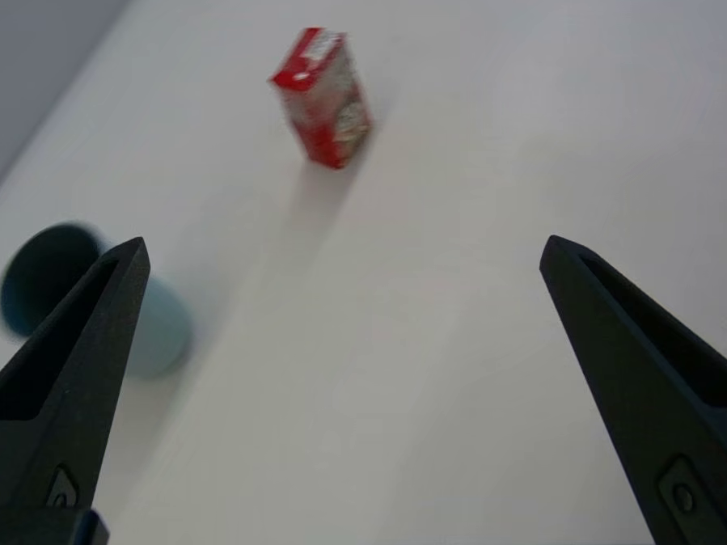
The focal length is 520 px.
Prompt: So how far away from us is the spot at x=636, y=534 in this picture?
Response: Maybe 256 mm.

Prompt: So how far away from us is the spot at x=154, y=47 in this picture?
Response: Maybe 491 mm.

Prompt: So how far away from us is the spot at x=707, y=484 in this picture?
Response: Maybe 75 mm.

